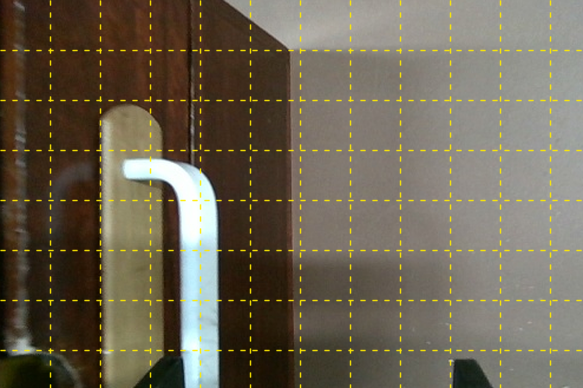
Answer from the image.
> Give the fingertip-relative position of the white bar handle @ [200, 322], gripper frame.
left 44mm / up 20mm / forward 6mm
